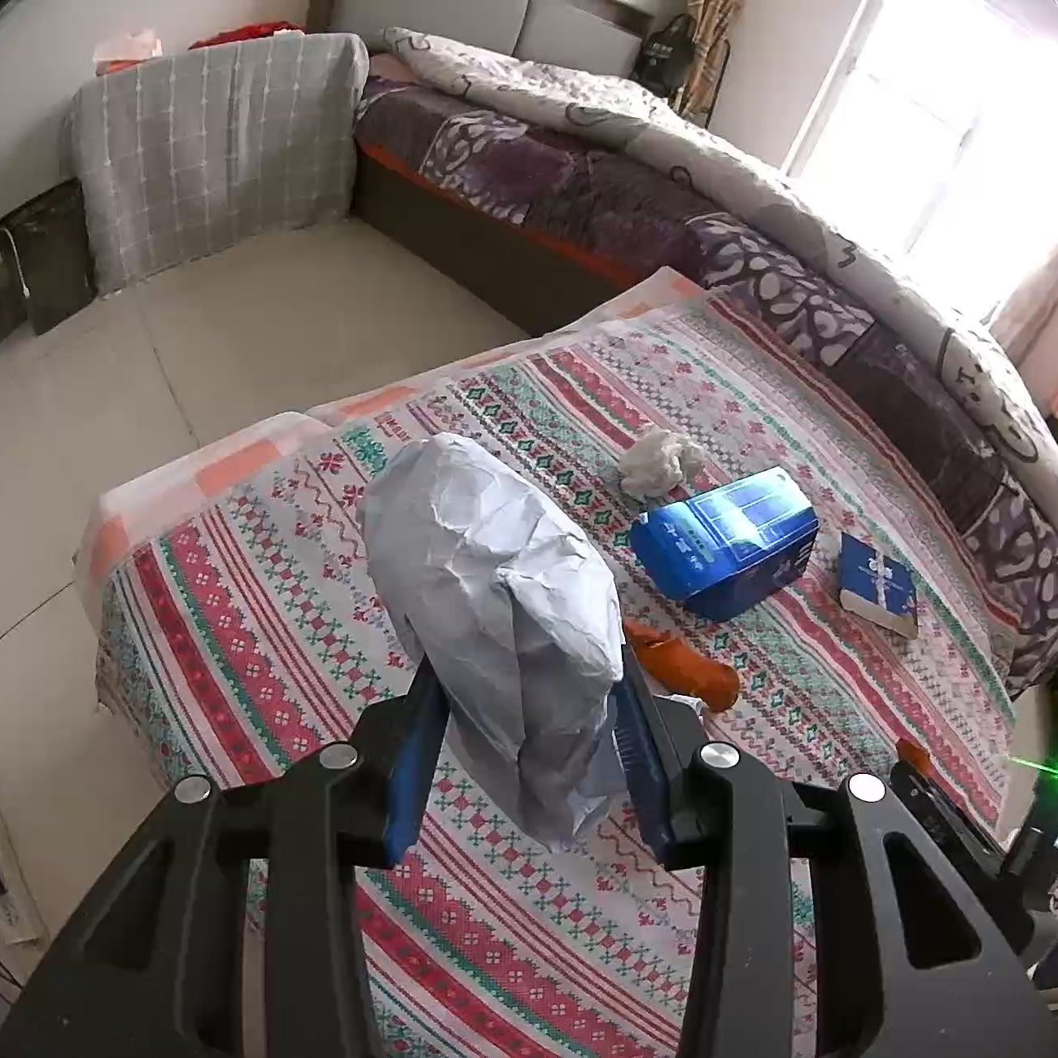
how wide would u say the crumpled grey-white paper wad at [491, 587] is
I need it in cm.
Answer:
4.1 centimetres wide.
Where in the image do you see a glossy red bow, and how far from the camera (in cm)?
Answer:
I can't answer that: there isn't a glossy red bow in the photo.
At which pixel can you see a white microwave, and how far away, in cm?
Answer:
I can't spot any white microwave.
